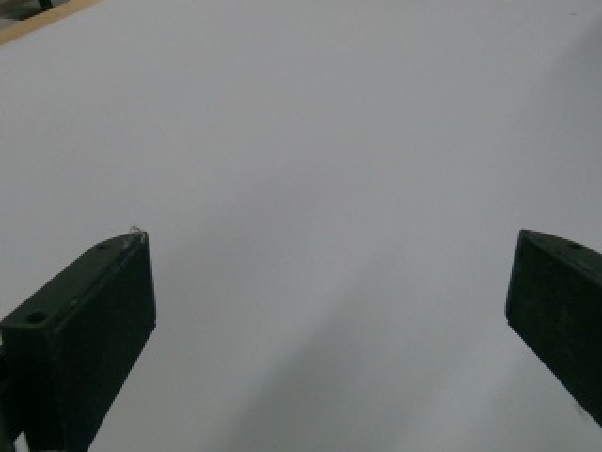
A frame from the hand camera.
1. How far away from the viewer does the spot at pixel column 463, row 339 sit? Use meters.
About 0.157 m
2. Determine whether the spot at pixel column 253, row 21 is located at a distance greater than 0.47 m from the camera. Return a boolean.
False
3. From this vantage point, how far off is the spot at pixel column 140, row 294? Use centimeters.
About 8.9 cm
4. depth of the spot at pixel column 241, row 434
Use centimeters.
About 14.2 cm
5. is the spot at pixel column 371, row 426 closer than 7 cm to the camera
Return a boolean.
False
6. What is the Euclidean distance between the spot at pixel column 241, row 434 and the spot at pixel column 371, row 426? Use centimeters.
About 4.5 cm
